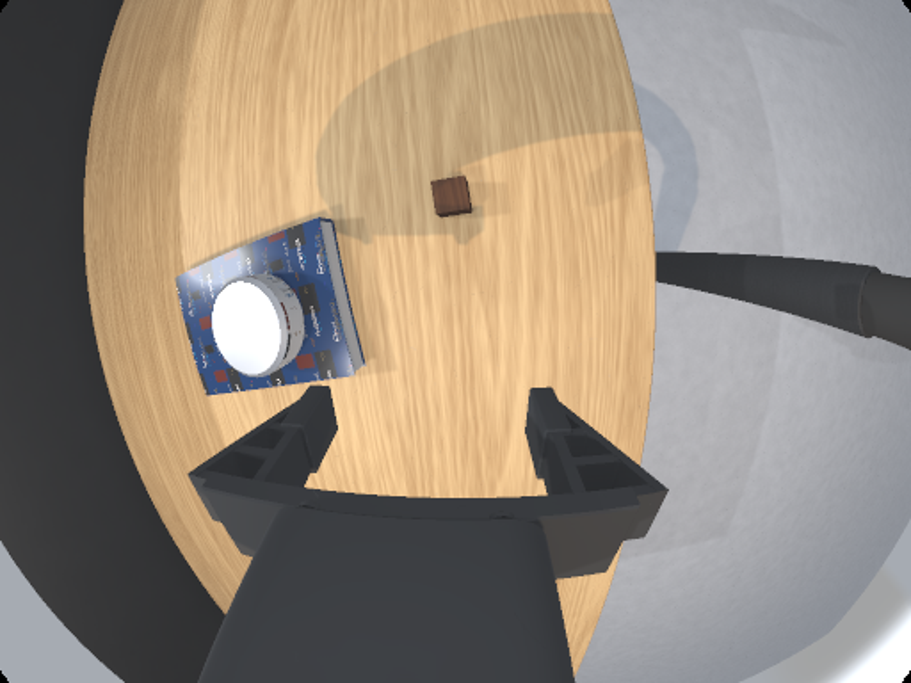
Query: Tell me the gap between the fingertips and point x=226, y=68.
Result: roughly 43.9 cm
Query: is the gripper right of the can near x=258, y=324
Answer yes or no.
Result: Yes
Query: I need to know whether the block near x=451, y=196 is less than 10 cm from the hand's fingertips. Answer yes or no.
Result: No
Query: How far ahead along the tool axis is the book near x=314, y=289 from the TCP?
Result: Around 17.3 cm forward.
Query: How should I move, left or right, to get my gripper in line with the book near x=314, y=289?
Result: Pretty sure it's left.
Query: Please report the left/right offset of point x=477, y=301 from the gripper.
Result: It's 2.4 cm right.
